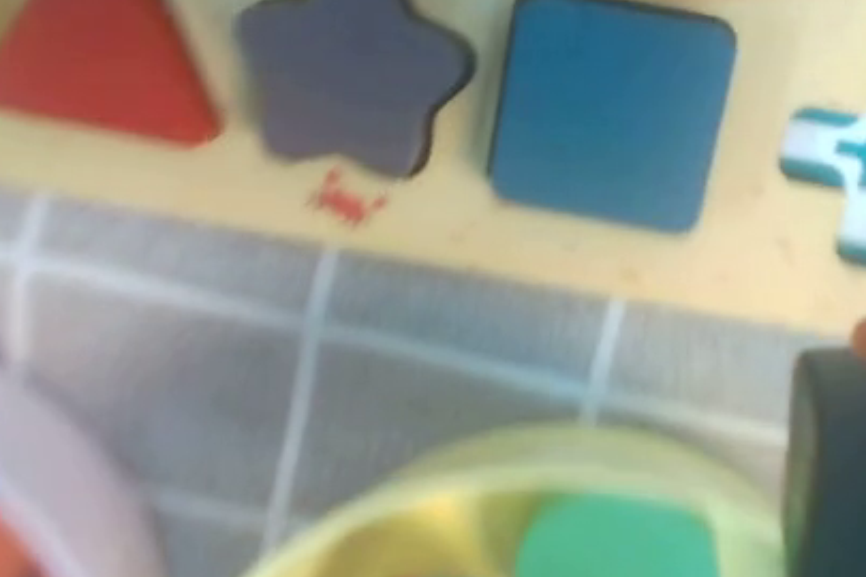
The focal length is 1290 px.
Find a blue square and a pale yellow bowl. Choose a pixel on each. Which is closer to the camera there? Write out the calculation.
Blue square: pixel (614, 84), depth ≈ 19.3 cm
Pale yellow bowl: pixel (452, 516), depth ≈ 22.2 cm
Compare the depths: 19.3 < 22.2
Answer: blue square
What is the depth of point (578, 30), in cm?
19.1
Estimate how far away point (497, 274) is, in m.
0.209
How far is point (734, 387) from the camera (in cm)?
21.5
